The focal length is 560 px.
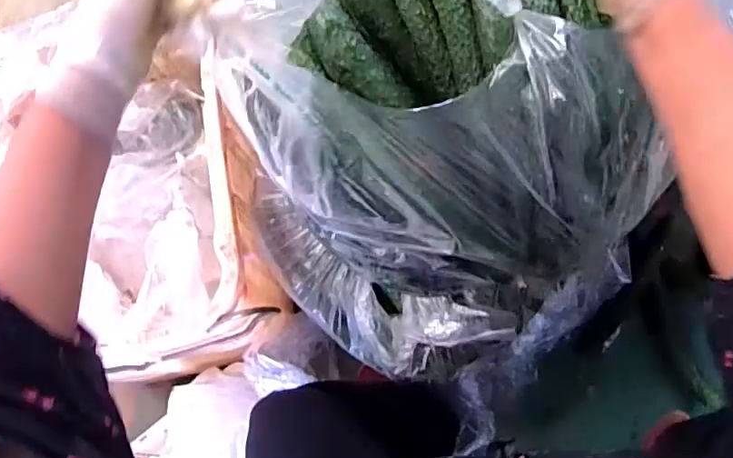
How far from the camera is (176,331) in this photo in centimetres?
66.1

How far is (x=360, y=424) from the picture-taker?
1.823ft

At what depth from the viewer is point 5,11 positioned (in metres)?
1.646

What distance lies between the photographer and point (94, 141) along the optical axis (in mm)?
319

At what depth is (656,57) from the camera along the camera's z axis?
277 mm

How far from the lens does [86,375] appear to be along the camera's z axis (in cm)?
30.1

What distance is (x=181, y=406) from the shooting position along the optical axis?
788 mm
